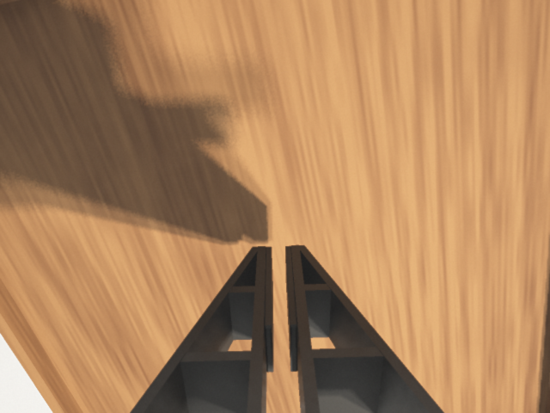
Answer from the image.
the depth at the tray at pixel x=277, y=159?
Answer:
11.8 centimeters
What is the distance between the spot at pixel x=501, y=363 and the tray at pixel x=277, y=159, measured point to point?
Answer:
11.4 centimeters
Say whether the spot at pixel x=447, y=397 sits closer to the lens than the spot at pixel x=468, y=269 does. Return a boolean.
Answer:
False
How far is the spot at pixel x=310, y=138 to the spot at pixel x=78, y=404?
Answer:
13.6 centimeters
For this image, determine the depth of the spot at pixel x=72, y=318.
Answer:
14.2 centimeters
